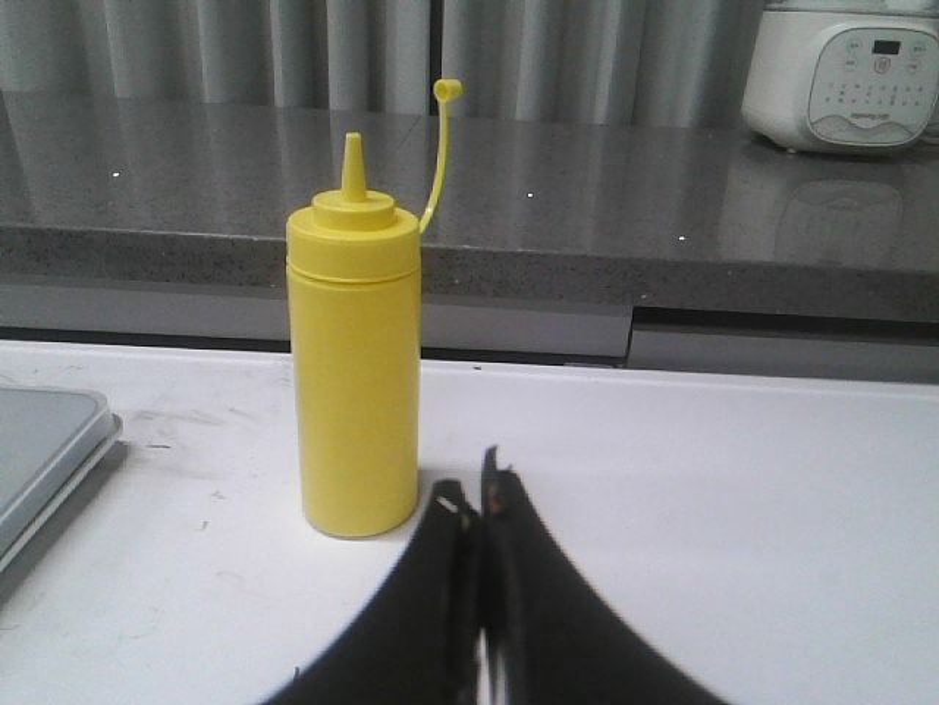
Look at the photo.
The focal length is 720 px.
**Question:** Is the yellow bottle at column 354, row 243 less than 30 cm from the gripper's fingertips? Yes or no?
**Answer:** Yes.

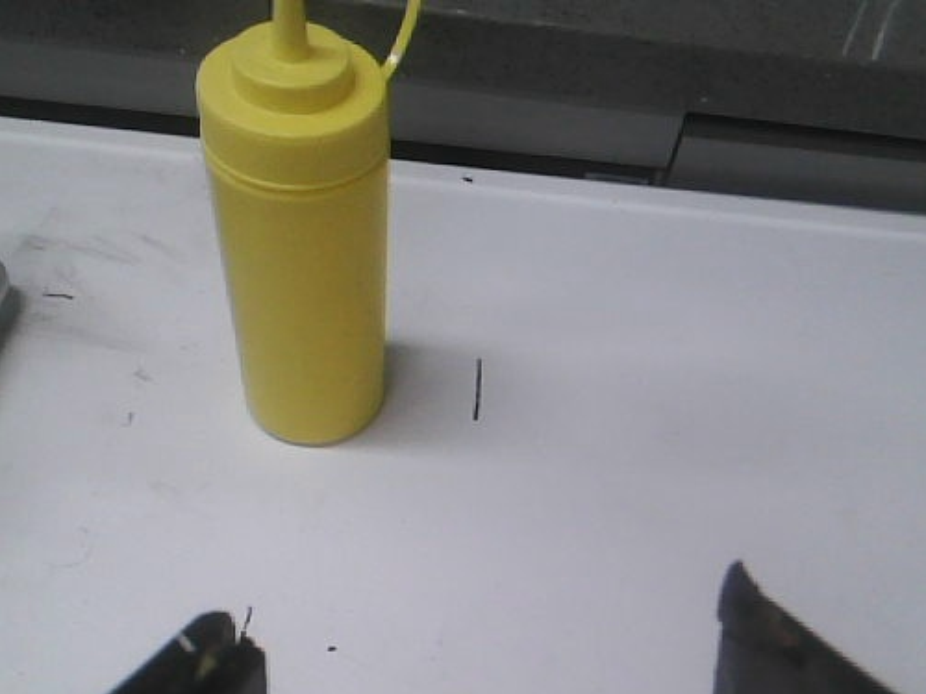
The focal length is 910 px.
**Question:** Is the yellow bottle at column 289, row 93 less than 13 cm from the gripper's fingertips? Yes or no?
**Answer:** No.

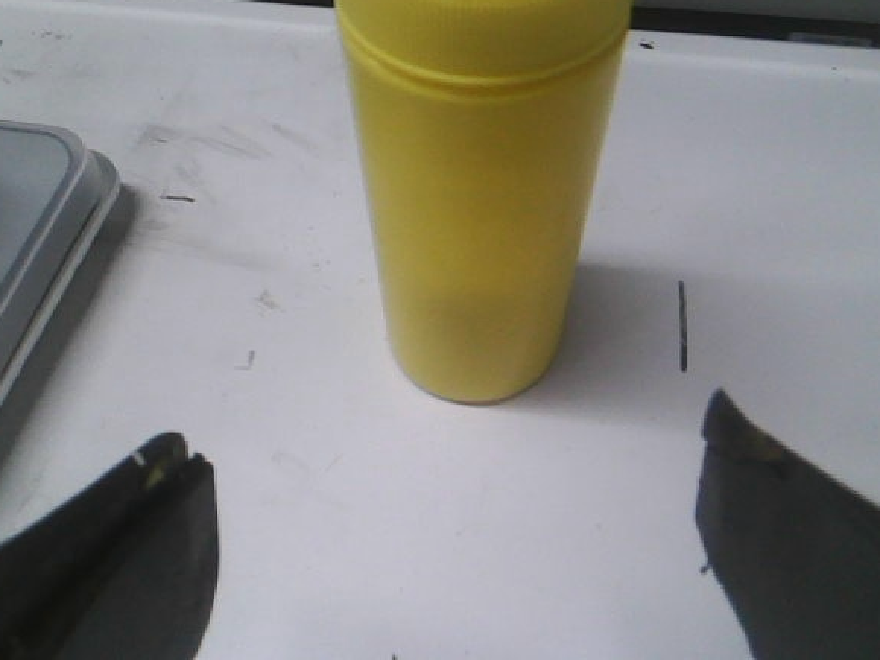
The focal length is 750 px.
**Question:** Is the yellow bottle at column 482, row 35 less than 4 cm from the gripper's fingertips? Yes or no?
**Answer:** No.

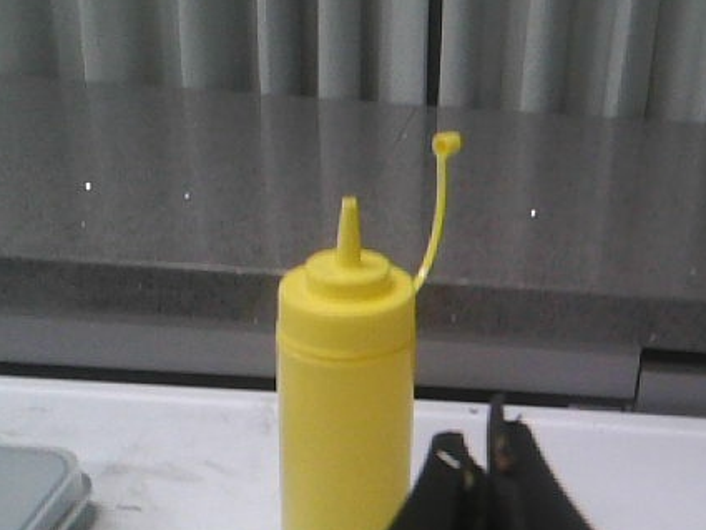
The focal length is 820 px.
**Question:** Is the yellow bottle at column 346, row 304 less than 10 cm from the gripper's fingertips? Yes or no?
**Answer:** No.

